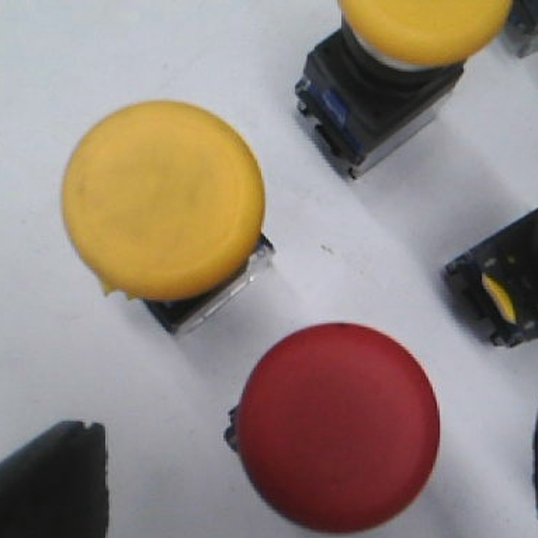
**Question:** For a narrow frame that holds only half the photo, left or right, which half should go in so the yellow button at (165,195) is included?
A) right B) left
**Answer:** B)

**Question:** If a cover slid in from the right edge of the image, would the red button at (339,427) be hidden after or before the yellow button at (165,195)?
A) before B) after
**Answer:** A)

